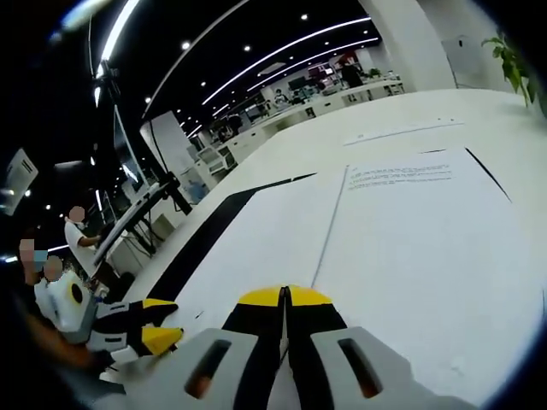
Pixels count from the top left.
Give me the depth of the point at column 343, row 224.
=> 15.9 centimetres.
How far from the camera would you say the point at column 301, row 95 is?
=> 460.3 centimetres.
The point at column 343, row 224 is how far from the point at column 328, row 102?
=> 217.0 centimetres.
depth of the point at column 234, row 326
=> 6.3 centimetres.
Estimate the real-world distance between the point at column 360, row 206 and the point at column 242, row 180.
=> 36.8 centimetres.
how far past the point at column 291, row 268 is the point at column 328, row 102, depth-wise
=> 168.1 centimetres.
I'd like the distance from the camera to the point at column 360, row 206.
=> 16.5 centimetres.
